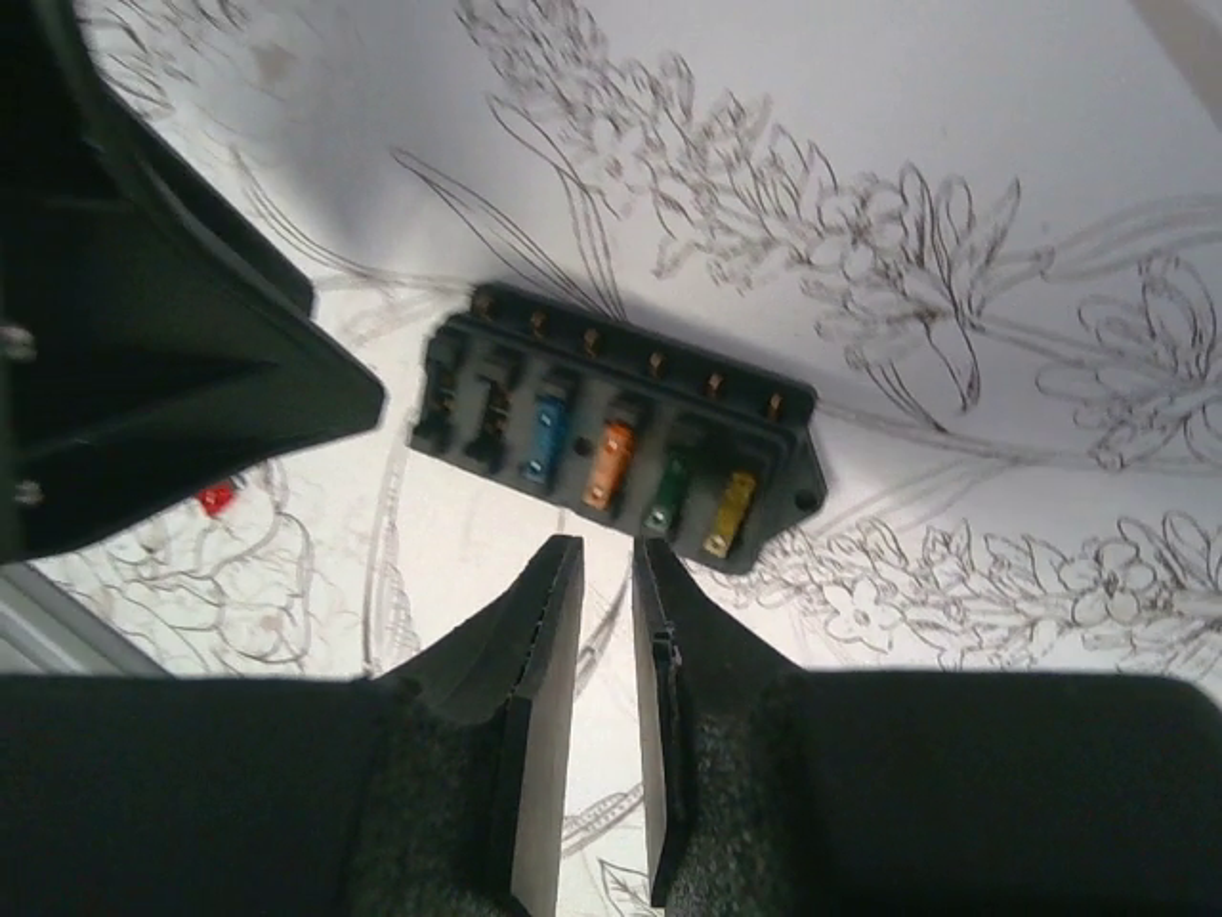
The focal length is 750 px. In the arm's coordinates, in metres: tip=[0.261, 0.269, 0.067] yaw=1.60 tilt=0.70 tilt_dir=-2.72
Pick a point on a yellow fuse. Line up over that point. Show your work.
Yellow fuse: at (736, 501)
Going straight down, the gripper lands at: (635, 508)
Offset right in the image ≈ 0.025 m
Offset up in the image ≈ 0.005 m
Image right, in the arm's axes = (cos(yaw), sin(yaw)) = (cos(1.60), sin(1.60)) = (-0.029, 1.000)
Image up, in the arm's axes = (-sin(yaw), cos(yaw)) = (-1.000, -0.029)
Move = offset right * image right + offset up * image up = 0.025 * (-0.029, 1.000) + 0.005 * (-1.000, -0.029) = (-0.006, 0.025) m
Goal = tip + move = (0.261, 0.269) + (-0.006, 0.025) = (0.255, 0.294) m
Length of the move = sqrt((-0.006)^2 + 0.025^2) = 0.026 m
Lined up already (within 0.02 m)? 0.026 >= 0.02, so no
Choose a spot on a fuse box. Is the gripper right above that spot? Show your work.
Fuse box: at (646, 434)
Going straight down, the gripper lands at: (635, 508)
Offset right in the image ≈ 0.004 m
Offset up in the image ≈ 0.018 m
Image right, in the arm's axes = (cos(yaw), sin(yaw)) = (cos(1.60), sin(1.60)) = (-0.029, 1.000)
Image up, in the arm's axes = (-sin(yaw), cos(yaw)) = (-1.000, -0.029)
Move = offset right * image right + offset up * image up = 0.004 * (-0.029, 1.000) + 0.018 * (-1.000, -0.029) = (-0.018, 0.003) m
Goal = tip + move = (0.261, 0.269) + (-0.018, 0.003) = (0.243, 0.272) m
Length of the move = sqrt((-0.018)^2 + 0.003^2) = 0.018 m
Lined up (within 0.02 m)? 0.018 < 0.02, so yes
